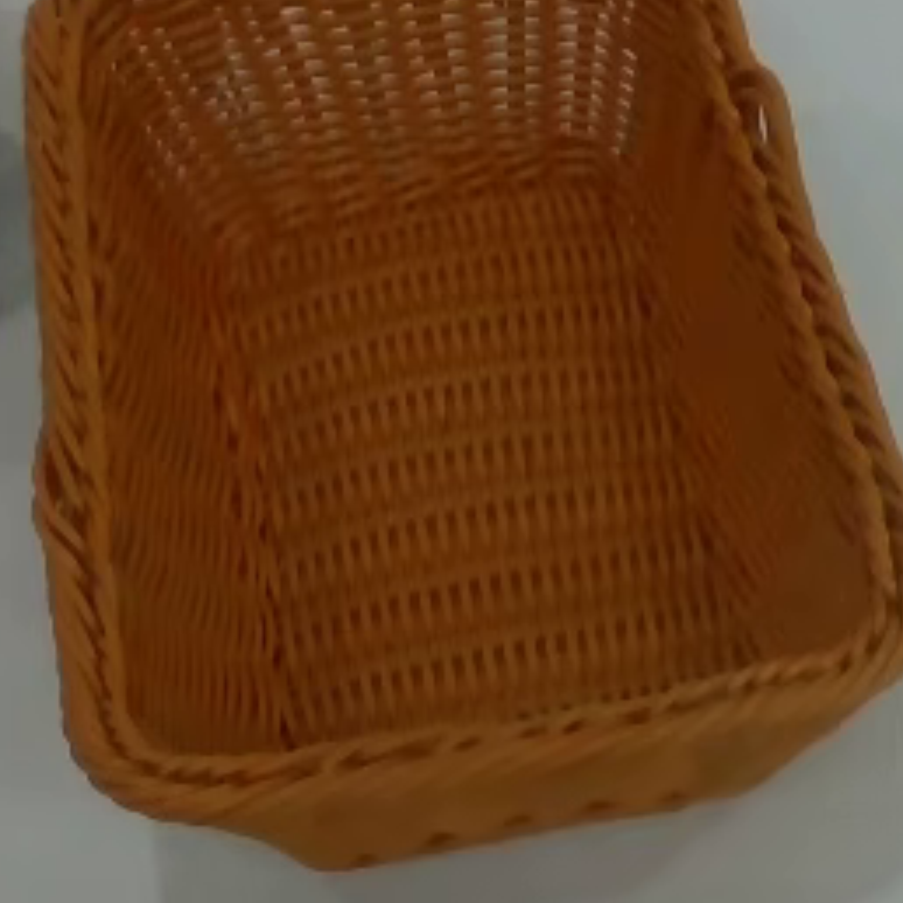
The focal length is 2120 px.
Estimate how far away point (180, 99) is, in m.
0.636
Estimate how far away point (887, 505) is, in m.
0.490
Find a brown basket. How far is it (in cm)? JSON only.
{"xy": [460, 372], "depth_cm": 62.8}
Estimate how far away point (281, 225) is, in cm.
66.1
